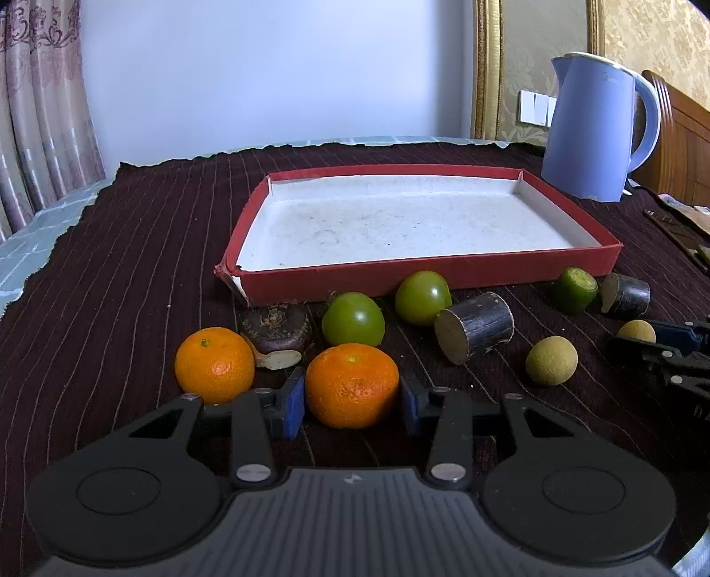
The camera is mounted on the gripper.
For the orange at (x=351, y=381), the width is 1.5 in.
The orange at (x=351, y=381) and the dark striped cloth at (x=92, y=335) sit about 8.2 in from each other.
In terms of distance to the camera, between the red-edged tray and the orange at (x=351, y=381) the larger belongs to the red-edged tray.
